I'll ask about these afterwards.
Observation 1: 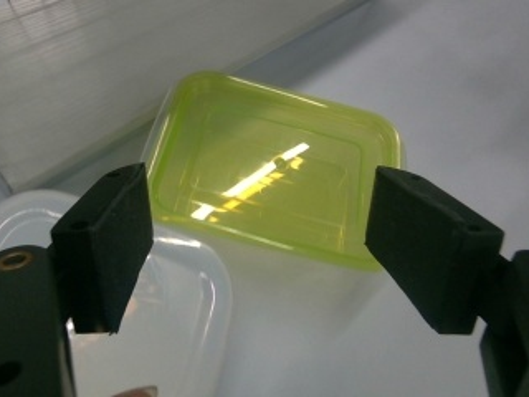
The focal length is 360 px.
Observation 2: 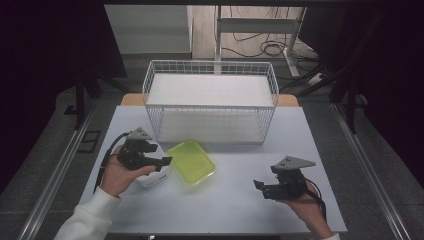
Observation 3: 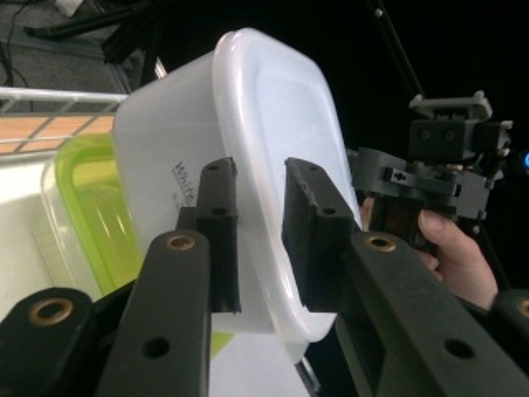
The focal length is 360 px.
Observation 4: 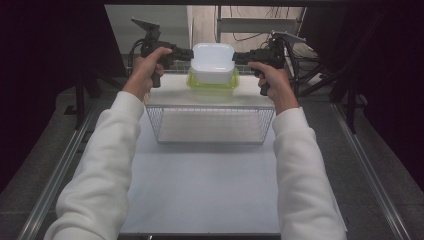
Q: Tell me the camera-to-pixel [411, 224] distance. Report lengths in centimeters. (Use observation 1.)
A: roughly 9.5 cm
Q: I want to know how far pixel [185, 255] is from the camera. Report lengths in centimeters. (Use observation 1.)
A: roughly 16.6 cm
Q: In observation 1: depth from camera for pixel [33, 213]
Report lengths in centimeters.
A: roughly 15.8 cm
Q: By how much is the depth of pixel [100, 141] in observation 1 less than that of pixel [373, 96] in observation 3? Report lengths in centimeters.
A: 99.6 cm
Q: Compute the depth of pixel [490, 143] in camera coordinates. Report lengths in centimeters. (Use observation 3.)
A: roughly 26.7 cm
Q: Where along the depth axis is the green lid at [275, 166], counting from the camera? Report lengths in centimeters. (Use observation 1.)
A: roughly 25.6 cm
